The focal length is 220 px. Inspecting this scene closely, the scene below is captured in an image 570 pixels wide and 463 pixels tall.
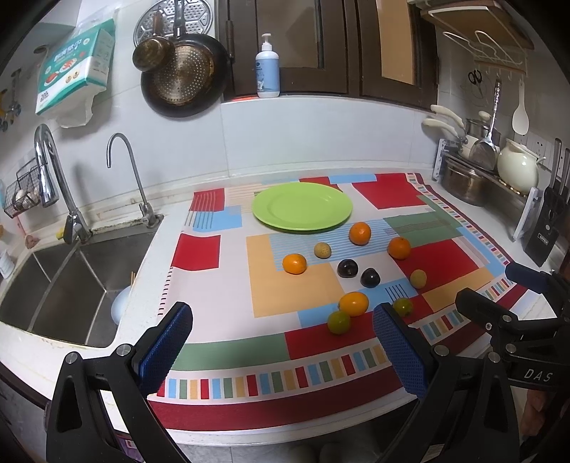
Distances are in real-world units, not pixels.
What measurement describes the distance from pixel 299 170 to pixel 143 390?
23.33 inches

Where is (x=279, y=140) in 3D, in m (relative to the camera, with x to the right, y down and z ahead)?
(-0.008, -0.268, 0.536)

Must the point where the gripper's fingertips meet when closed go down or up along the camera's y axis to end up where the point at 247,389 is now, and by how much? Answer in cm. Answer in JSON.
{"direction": "down", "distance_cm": 12.2}

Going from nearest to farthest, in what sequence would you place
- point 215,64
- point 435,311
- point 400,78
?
point 435,311 → point 215,64 → point 400,78

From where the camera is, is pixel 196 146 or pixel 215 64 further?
pixel 196 146

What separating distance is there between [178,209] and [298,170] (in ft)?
1.125

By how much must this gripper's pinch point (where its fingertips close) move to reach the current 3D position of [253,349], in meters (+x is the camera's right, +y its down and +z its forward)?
(-0.034, 0.091, 0.101)

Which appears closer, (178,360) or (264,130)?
(178,360)

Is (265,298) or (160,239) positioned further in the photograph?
(160,239)

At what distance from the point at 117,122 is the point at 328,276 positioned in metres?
0.640

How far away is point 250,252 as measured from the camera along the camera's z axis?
375 mm

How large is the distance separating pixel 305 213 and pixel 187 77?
422 millimetres

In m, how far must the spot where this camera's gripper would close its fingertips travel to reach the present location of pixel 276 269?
0.209

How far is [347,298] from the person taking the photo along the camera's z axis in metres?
0.255

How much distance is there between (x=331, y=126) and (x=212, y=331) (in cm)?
55.8

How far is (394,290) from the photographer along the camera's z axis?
0.288 m

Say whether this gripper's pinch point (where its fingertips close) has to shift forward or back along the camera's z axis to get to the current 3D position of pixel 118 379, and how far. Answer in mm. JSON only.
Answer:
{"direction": "back", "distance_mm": 85}

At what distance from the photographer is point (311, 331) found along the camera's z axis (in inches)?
9.82

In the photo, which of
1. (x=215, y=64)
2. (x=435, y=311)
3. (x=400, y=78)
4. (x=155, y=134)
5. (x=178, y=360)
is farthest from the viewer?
(x=400, y=78)

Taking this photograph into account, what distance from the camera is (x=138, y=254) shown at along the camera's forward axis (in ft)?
1.631

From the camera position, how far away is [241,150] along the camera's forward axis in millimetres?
534

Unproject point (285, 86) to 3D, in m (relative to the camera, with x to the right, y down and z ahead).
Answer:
(0.007, -0.433, 0.501)

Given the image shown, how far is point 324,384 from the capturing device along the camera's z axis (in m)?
0.193

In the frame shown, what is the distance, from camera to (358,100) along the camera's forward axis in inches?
19.55

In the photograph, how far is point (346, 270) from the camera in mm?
305

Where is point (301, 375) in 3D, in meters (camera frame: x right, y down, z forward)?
(0.020, 0.144, 0.204)

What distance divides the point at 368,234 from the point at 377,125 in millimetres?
401
